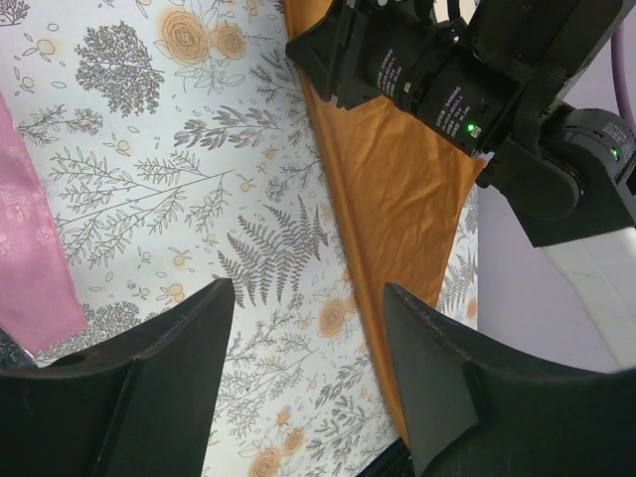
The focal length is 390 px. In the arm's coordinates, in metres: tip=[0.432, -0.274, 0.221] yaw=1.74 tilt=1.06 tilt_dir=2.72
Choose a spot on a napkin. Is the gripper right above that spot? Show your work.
Napkin: at (397, 199)
Going straight down, the gripper lands at: (125, 253)
Offset right in the picture ≈ 0.336 m
Offset up in the picture ≈ 0.049 m
Picture right, in the arm's axes = (cos(yaw), sin(yaw)) = (cos(1.74), sin(1.74)) = (-0.168, 0.986)
Picture up, in the arm's axes = (-sin(yaw), cos(yaw)) = (-0.986, -0.168)
Move = offset right · picture right + offset up · picture up = 0.336 · (-0.168, 0.986) + 0.049 · (-0.986, -0.168) = (-0.105, 0.323) m
New position = tip + move = (0.432, -0.274) + (-0.105, 0.323) = (0.327, 0.049) m
Distance to move = √((-0.105)² + 0.323²) = 0.340 m
Lined up (within 0.02 m)? 0.340 ≥ 0.02, so no
